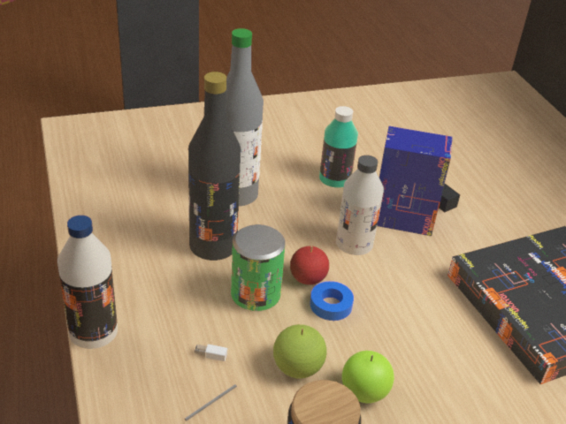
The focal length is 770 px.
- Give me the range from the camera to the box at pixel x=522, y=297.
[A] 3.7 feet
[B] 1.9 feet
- [A]
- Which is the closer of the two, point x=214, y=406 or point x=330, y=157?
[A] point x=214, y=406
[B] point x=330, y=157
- [A]
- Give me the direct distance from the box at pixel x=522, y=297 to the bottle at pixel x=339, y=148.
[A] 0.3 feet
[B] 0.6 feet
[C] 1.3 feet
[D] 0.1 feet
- [C]
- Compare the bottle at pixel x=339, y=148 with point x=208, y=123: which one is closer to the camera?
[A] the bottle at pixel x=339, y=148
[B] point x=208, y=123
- [B]
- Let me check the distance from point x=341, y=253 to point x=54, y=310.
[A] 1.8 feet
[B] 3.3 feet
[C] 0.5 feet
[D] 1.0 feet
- [B]
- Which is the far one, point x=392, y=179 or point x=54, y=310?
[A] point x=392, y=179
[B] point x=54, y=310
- [B]
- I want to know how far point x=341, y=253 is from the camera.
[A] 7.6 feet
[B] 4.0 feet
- [B]
